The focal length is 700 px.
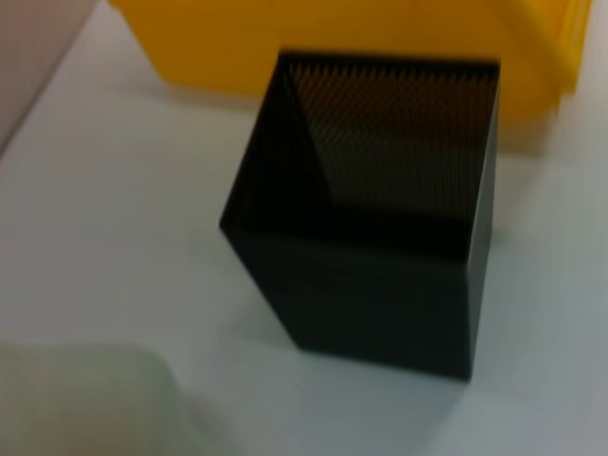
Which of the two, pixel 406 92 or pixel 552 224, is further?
pixel 552 224

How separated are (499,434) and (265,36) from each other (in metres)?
0.19

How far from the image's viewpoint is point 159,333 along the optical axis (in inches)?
12.26

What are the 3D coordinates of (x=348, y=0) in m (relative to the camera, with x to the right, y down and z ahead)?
(0.017, -0.089, 0.276)

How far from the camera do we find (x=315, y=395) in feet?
0.94

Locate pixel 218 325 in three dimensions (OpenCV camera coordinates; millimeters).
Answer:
(-37, 42, 308)

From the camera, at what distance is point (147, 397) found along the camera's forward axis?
25.9 centimetres

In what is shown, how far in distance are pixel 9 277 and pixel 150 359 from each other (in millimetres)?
123

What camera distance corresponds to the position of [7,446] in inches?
10.85

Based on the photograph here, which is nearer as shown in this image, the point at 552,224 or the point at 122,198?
the point at 552,224

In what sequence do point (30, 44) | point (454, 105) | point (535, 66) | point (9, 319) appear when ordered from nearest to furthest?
point (454, 105) → point (535, 66) → point (9, 319) → point (30, 44)

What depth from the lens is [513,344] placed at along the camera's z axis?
11.00 inches

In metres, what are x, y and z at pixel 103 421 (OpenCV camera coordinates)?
(-0.073, 0.071, 0.264)

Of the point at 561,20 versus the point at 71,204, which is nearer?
the point at 561,20

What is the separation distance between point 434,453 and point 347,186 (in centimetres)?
11.0

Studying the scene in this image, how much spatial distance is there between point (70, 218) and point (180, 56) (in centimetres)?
9.8

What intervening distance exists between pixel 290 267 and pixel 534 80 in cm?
13.8

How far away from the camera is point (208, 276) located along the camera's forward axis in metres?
0.32

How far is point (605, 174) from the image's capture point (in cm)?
30.7

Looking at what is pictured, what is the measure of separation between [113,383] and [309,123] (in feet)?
0.39

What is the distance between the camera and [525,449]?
0.26 meters

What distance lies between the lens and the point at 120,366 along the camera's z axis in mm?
257

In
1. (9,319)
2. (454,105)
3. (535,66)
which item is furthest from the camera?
(9,319)
